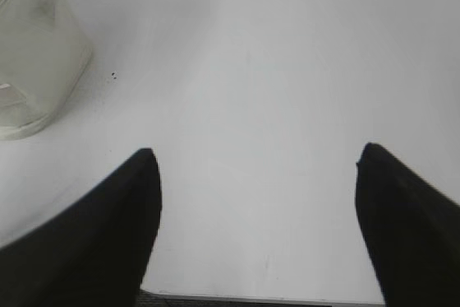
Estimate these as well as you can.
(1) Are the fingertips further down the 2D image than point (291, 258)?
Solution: No.
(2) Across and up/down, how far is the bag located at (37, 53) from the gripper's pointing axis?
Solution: 7.4 inches to the left, 1.5 inches down.
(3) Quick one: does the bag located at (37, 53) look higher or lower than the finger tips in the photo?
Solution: Higher.
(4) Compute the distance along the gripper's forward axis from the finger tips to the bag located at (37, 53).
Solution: Roughly 9.5 inches.
